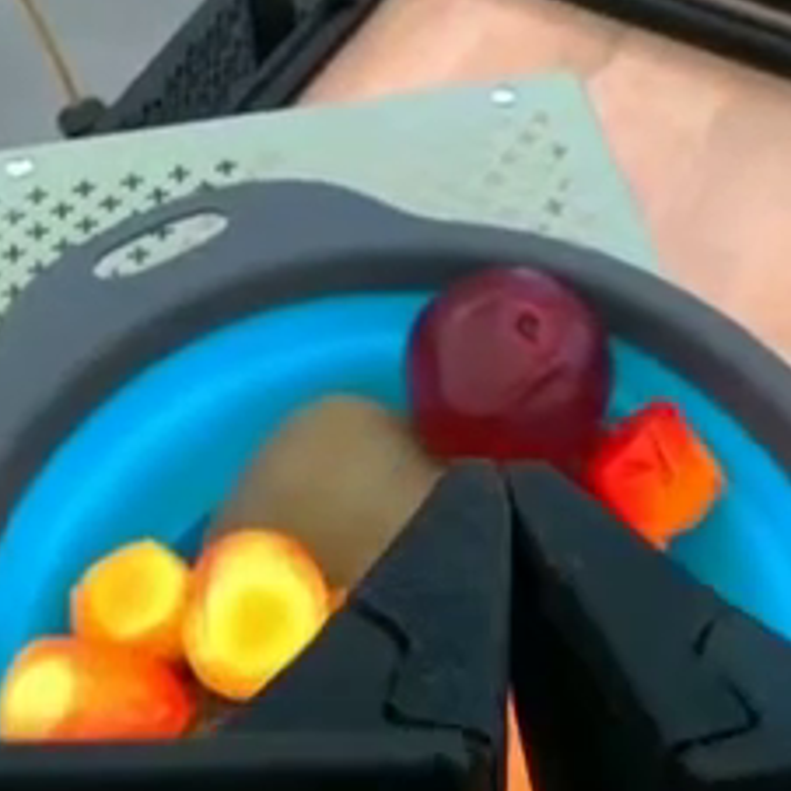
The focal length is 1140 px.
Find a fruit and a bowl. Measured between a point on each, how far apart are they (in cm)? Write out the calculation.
Fruit: at (505, 337), depth ≈ 23.8 cm
Bowl: at (155, 362), depth ≈ 26.2 cm
Offset in the image plane ≈ 7.8 cm
Depth offset = 26.2 - 23.8 = 2.4 cm
Distance = √(offset in the image plane² + depth offset²) = √(7.8² + 2.4²) = 8.2 cm
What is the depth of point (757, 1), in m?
0.664
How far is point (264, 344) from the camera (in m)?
0.274
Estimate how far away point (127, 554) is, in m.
0.245
